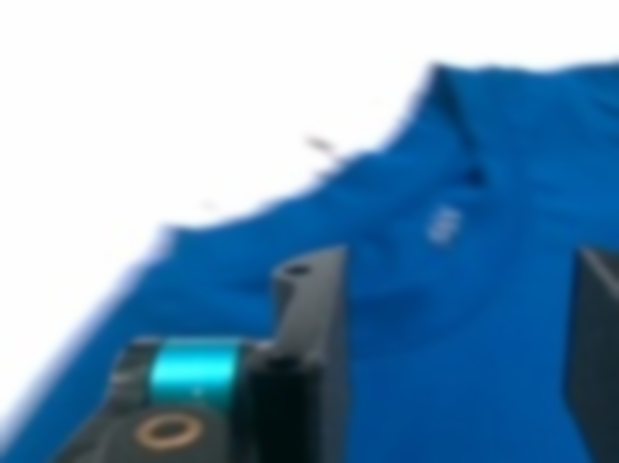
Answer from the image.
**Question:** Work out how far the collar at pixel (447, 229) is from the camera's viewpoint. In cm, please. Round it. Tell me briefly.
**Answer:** The camera sees the collar at pixel (447, 229) at a depth of 22 centimeters.

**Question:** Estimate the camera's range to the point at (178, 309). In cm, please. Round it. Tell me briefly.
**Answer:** The distance from the camera to the point at (178, 309) is 18 centimeters.

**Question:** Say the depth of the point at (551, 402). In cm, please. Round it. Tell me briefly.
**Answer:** The camera sees the point at (551, 402) at a depth of 19 centimeters.

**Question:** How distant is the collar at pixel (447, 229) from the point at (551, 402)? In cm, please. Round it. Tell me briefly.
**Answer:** Straight-line distance, the point at (551, 402) to the collar at pixel (447, 229): 6 centimeters.

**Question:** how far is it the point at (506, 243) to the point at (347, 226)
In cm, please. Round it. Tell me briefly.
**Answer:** Taking depth into account, the point at (506, 243) and the point at (347, 226) are 5 centimeters apart.

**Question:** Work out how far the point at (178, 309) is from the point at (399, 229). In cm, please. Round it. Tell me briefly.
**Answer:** Between the point at (178, 309) and the point at (399, 229), the distance is 7 centimeters.

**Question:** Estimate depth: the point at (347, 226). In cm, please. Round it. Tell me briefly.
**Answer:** The point at (347, 226) has a depth from the camera of 22 centimeters.

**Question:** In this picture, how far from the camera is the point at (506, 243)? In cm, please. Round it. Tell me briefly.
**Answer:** Measured from the camera, the point at (506, 243) is 23 centimeters away.

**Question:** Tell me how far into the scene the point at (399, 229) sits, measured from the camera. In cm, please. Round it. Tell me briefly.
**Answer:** In camera coordinates, the point at (399, 229) has a depth of 22 centimeters.

